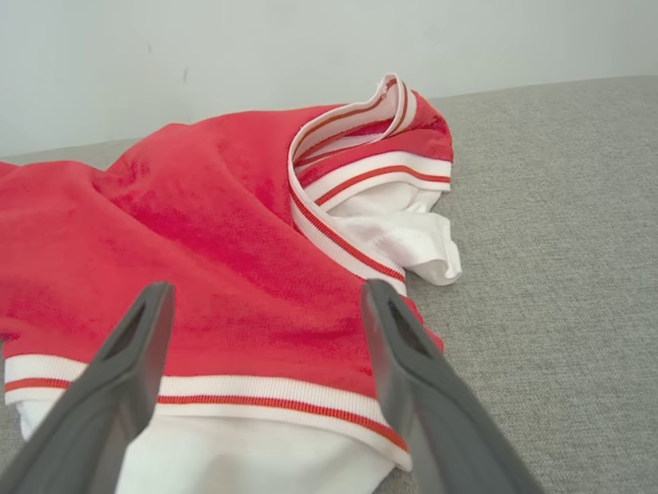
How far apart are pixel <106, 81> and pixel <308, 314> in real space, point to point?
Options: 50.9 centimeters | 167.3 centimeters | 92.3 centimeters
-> 50.9 centimeters
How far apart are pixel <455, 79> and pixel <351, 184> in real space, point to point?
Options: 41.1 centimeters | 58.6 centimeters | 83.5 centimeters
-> 41.1 centimeters
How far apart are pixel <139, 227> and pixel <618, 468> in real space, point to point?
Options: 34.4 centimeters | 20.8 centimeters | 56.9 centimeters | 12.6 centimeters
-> 20.8 centimeters
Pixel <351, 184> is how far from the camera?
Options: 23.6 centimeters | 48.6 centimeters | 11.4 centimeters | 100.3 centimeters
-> 23.6 centimeters
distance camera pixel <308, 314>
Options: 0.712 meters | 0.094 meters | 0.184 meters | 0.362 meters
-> 0.184 meters
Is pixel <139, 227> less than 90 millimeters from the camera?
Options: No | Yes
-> No
